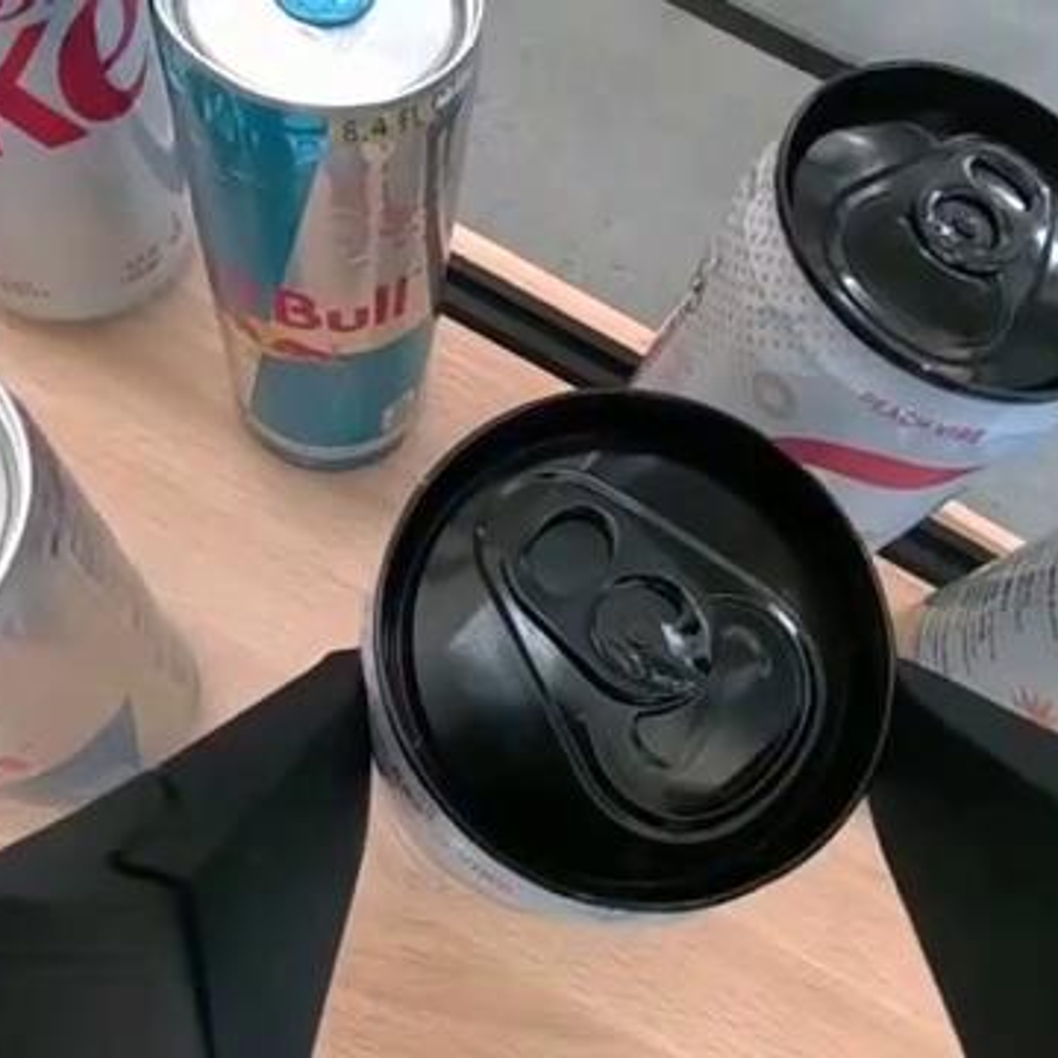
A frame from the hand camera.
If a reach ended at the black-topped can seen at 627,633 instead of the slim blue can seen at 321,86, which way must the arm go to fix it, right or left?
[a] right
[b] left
[b]
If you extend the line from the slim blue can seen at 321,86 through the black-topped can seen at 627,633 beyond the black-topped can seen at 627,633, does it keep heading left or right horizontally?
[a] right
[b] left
[a]
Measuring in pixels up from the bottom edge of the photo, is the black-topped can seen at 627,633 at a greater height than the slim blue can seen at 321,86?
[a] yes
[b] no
[b]
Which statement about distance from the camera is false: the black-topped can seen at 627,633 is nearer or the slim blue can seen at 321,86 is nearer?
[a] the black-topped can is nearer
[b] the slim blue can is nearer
[b]
